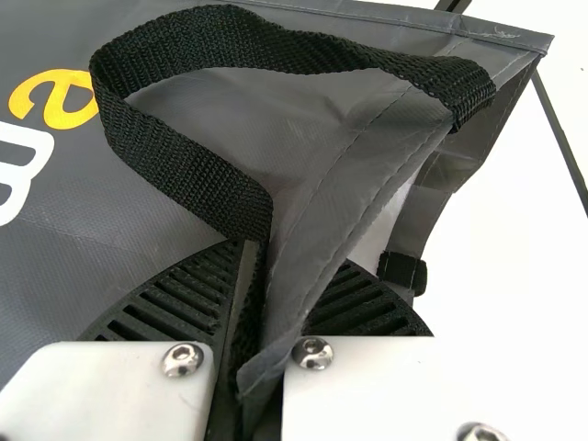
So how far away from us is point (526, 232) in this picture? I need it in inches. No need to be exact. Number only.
16

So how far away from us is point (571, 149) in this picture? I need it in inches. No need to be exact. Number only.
18

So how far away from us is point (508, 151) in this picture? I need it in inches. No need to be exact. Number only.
17

